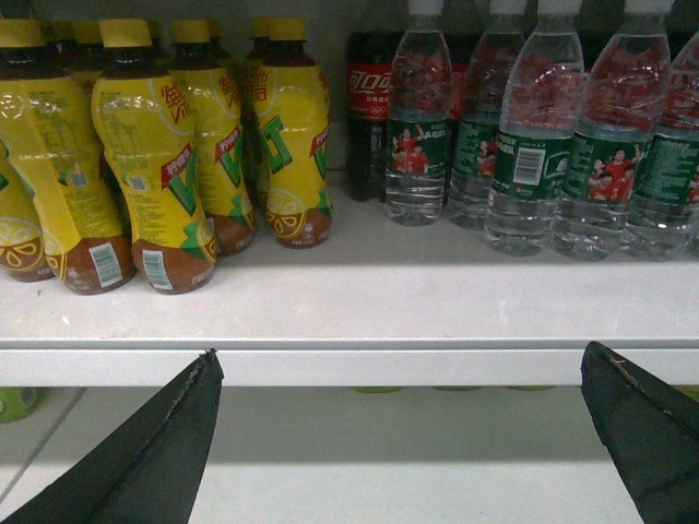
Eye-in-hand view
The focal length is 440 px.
In camera coordinates, point (105, 266) has a depth of 36 centimetres.
Of the pair point (341, 487) and point (545, 294), the one farther out is point (341, 487).
In the comparison between point (639, 243) and point (677, 431), the closer to the camera is point (677, 431).
The photo places point (601, 268) at a depth of 41 centimetres.
From the viewpoint of this photo, point (39, 250) is 37 centimetres away.
